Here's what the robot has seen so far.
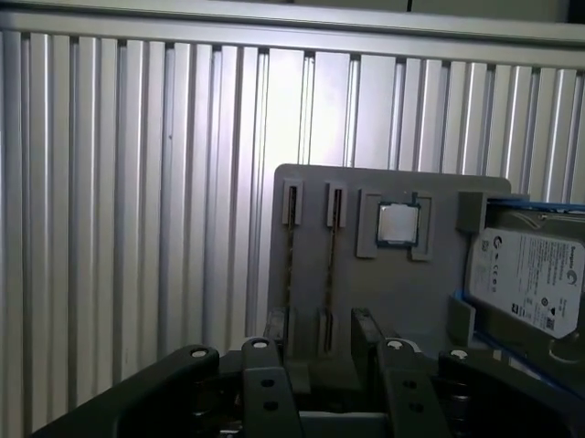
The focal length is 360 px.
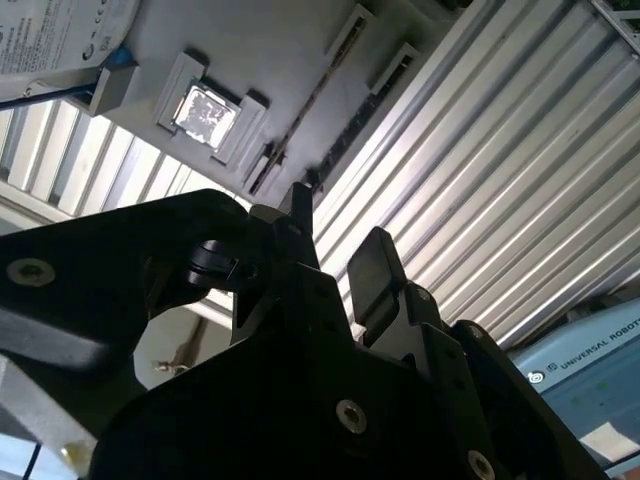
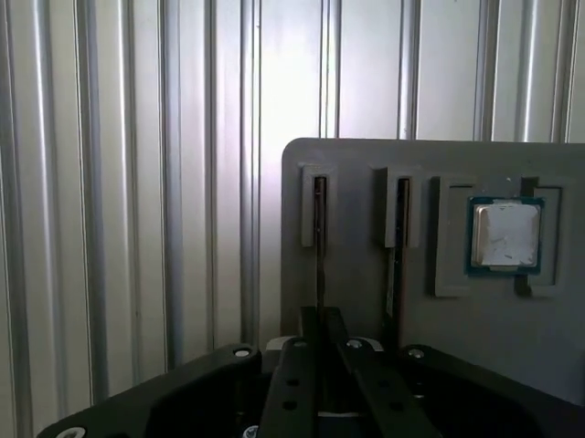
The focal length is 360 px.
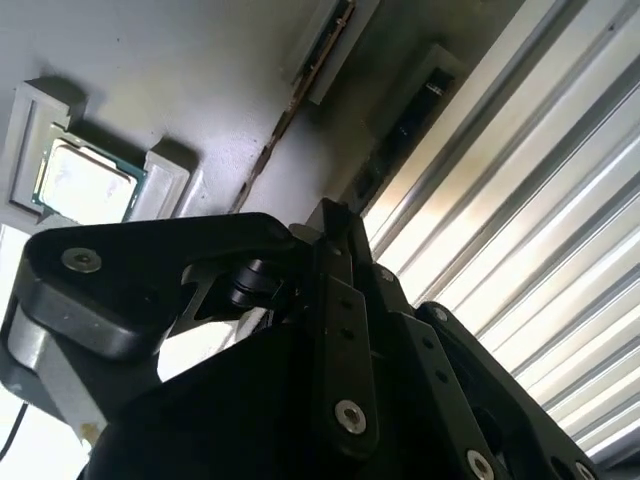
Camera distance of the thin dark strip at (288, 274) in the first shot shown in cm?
30.9 cm
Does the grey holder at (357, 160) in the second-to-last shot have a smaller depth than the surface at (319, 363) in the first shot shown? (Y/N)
Y
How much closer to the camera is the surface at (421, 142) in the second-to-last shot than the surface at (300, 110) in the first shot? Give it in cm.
13.5 cm
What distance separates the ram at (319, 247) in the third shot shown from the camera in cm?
16.9 cm
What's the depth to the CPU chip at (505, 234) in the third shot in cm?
16.5 cm
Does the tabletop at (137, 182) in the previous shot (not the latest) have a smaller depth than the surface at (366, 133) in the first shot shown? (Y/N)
Y
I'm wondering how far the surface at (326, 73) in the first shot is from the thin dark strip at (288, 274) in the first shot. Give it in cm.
17.4 cm
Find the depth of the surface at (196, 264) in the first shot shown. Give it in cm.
31.7 cm
